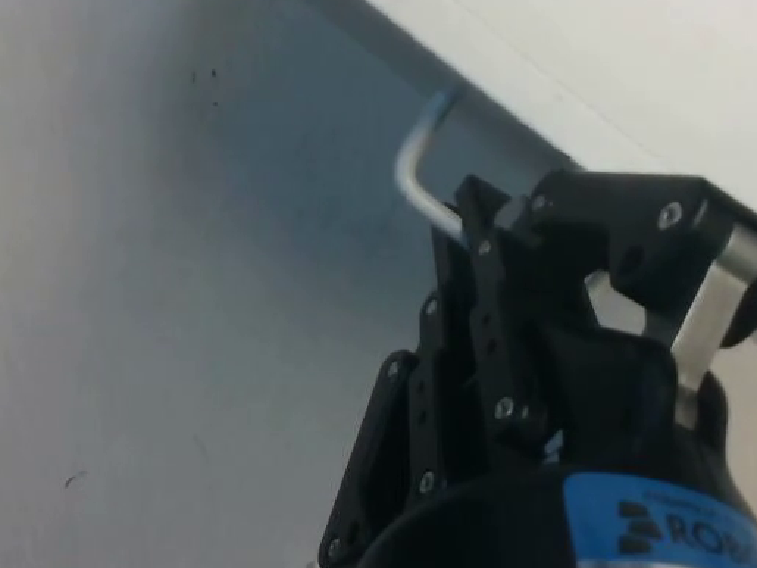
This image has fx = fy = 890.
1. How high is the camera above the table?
It's 521mm up.
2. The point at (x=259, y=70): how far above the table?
Its height is 0mm.
